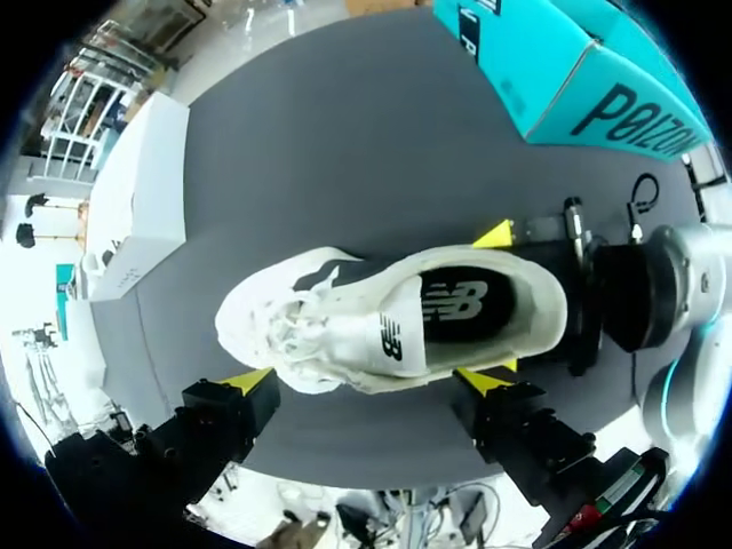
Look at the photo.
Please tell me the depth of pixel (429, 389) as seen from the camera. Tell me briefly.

Looking through the camera, pixel (429, 389) is about 8.6in away.

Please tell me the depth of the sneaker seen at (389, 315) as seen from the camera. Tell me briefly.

Looking through the camera, the sneaker seen at (389, 315) is about 4.6in away.

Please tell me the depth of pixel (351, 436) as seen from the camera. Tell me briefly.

Looking through the camera, pixel (351, 436) is about 9.4in away.

